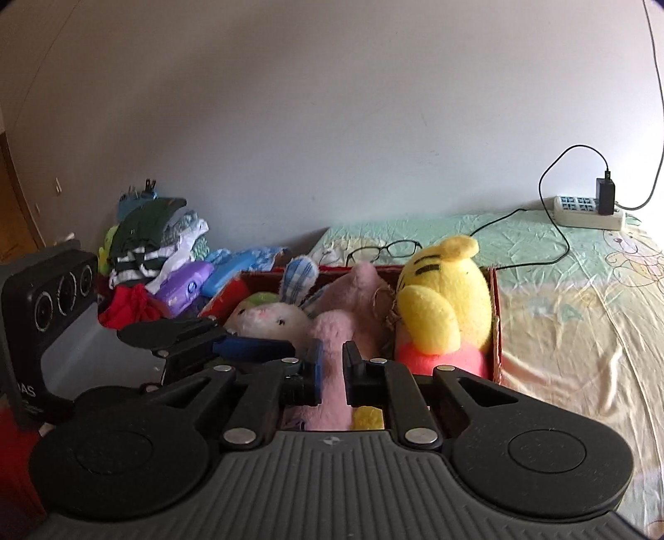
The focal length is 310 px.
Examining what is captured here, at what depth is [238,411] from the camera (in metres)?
0.065

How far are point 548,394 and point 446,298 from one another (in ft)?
0.659

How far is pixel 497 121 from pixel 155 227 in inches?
31.52

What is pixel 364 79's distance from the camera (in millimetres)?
546

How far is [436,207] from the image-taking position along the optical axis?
2.156ft

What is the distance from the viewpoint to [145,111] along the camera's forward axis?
0.728 meters

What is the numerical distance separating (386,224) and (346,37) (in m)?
0.424

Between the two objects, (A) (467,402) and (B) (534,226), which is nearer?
(A) (467,402)

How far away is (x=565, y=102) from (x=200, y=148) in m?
0.898

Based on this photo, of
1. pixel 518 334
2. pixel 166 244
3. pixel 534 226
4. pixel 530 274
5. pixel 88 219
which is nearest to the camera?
pixel 518 334

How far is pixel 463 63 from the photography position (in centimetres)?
46.5

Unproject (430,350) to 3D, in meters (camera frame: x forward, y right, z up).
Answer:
(0.168, 0.056, -0.046)

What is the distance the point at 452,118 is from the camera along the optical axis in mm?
539

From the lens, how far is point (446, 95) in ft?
1.691

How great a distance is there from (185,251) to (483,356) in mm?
681

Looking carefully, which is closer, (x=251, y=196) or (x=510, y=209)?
(x=510, y=209)

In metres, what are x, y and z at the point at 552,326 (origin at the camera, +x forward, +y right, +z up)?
(0.318, 0.279, -0.072)

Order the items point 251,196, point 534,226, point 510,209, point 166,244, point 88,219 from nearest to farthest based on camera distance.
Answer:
point 534,226 → point 510,209 → point 166,244 → point 251,196 → point 88,219

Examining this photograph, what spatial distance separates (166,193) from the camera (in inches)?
34.69

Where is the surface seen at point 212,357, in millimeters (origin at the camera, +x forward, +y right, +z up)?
(191, -81, -59)

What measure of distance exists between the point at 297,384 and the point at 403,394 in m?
0.037

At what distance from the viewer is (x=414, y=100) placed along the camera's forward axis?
54.3 cm

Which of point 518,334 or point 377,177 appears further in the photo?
point 377,177
